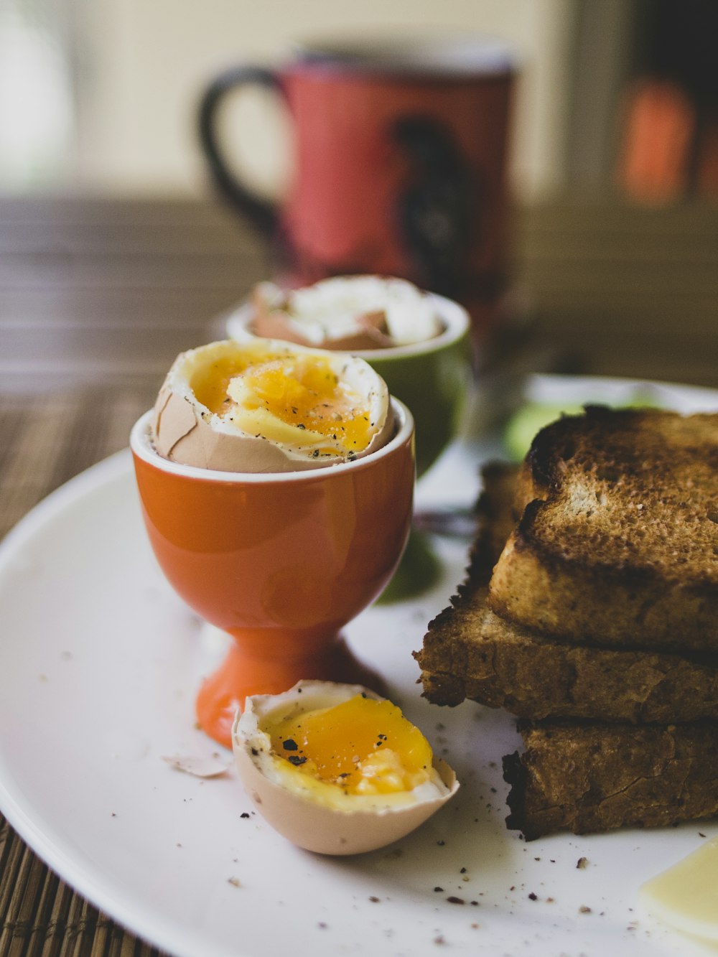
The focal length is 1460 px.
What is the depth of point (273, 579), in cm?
28.2
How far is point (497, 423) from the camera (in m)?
0.435
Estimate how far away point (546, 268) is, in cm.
64.9
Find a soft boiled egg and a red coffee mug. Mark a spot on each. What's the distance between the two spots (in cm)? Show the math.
Soft boiled egg: at (269, 408), depth ~ 28.2 cm
Red coffee mug: at (387, 164), depth ~ 48.1 cm
Offset across the image ~ 9.4 cm
Depth offset = 48.1 - 28.2 = 19.9 cm
Distance = sqrt(offset across the image**2 + depth offset**2) = sqrt(9.4**2 + 19.9**2) = 22.0 cm
